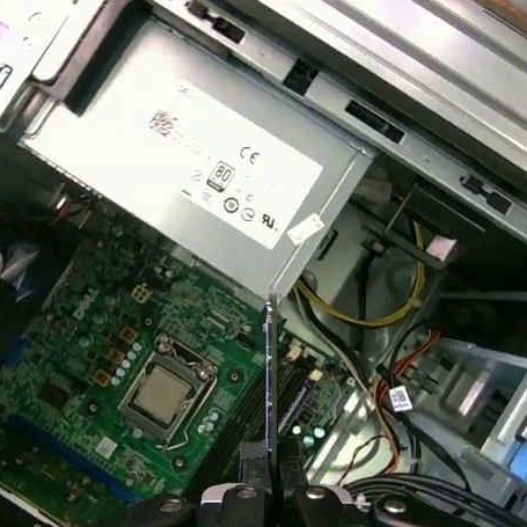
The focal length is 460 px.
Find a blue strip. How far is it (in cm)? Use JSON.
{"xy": [17, 422], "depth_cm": 32.6}
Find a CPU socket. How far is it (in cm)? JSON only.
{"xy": [165, 393], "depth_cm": 33.0}
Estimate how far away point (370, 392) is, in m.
0.32
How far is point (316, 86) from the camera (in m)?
0.19
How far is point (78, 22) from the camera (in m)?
0.19
